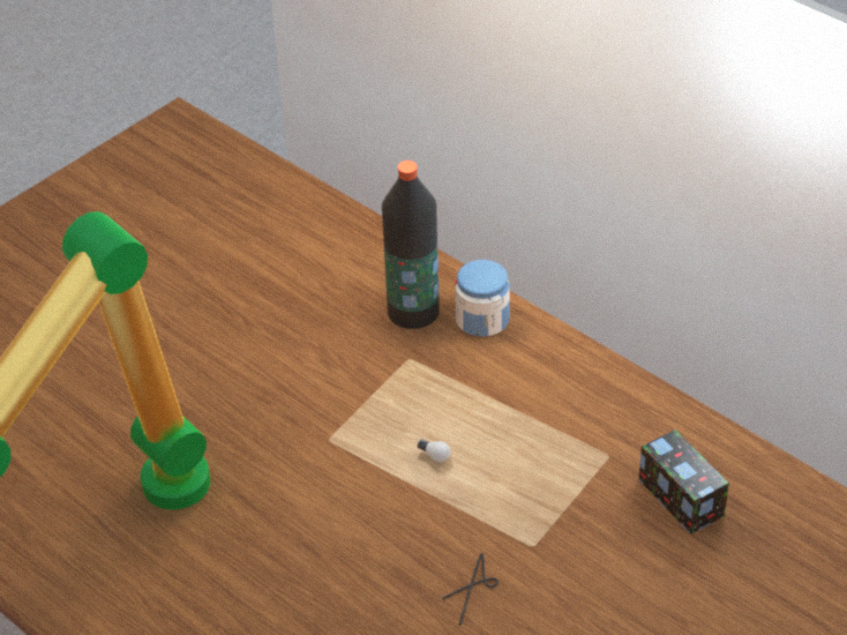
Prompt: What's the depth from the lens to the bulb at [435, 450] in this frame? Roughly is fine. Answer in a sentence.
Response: The depth at the bulb at [435, 450] is 276 cm.

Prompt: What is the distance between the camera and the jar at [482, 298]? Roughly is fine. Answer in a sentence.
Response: From where the picture was taken, the jar at [482, 298] is about 292 cm away.

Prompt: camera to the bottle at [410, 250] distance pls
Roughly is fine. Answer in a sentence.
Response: From the viewpoint of this photo, the bottle at [410, 250] is 287 cm away.

